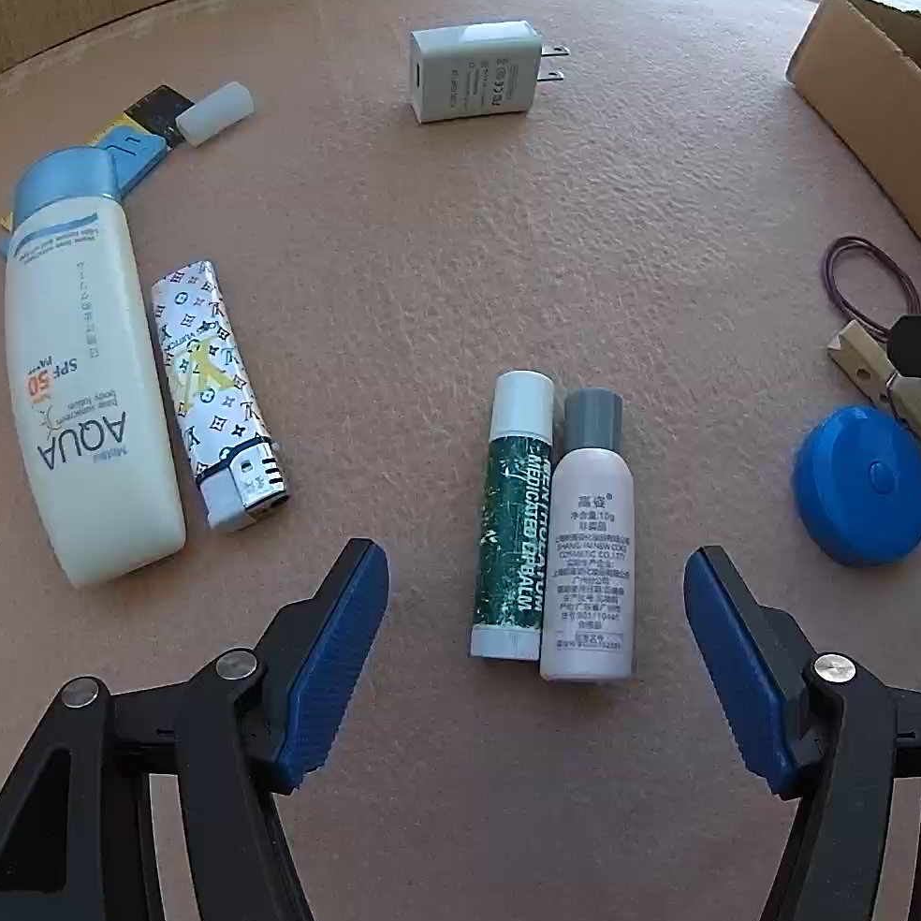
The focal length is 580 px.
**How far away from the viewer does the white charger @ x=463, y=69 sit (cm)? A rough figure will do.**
The distance from the camera to the white charger @ x=463, y=69 is 19cm.

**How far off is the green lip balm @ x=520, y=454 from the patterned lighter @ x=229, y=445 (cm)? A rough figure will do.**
A straight line from the patterned lighter @ x=229, y=445 to the green lip balm @ x=520, y=454 would be 7cm long.

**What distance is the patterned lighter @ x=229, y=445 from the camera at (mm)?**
The patterned lighter @ x=229, y=445 appears at a camera distance of 129mm.

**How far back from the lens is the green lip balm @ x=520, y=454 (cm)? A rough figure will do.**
The camera is separated from the green lip balm @ x=520, y=454 by 14cm.

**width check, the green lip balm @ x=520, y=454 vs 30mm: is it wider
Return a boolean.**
False

